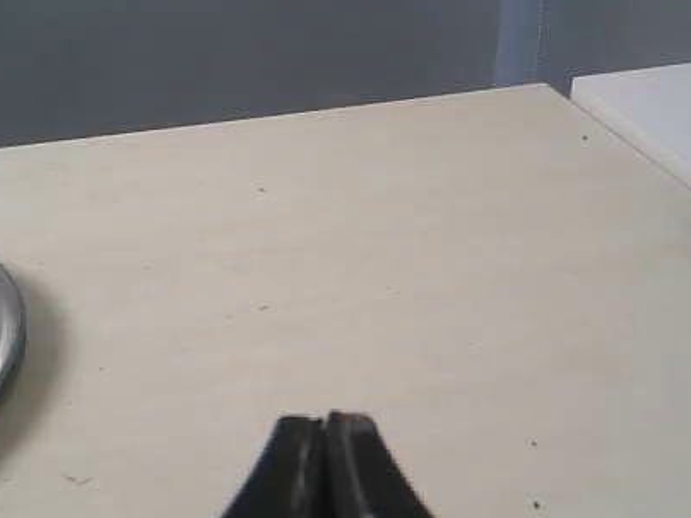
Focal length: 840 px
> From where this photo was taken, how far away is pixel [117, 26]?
89.7 centimetres
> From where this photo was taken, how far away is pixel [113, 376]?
41.8 centimetres
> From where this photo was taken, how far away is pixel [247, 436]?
38.0 centimetres
